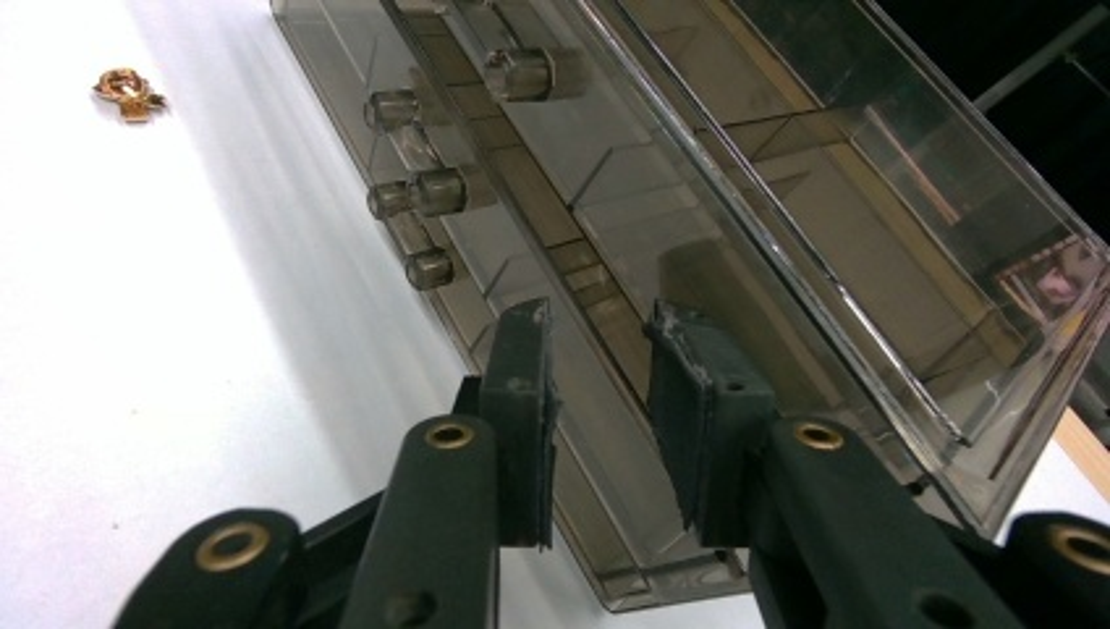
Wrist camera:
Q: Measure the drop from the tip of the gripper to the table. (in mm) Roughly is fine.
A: 63 millimetres
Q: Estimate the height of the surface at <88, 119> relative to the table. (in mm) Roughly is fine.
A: 0 millimetres
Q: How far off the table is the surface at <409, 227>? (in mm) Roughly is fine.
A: 18 millimetres
